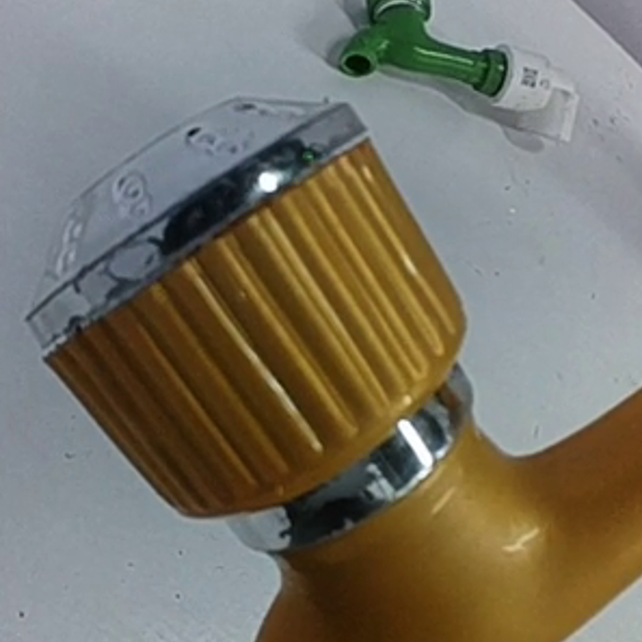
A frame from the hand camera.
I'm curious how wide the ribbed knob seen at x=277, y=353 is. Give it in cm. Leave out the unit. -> 2
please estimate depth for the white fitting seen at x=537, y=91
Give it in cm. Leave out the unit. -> 40
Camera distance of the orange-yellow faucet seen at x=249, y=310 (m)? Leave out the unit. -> 0.06
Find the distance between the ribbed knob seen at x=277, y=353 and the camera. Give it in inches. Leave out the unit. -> 2
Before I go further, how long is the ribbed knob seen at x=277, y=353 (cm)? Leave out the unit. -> 3
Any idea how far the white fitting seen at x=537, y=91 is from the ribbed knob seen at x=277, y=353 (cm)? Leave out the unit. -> 39
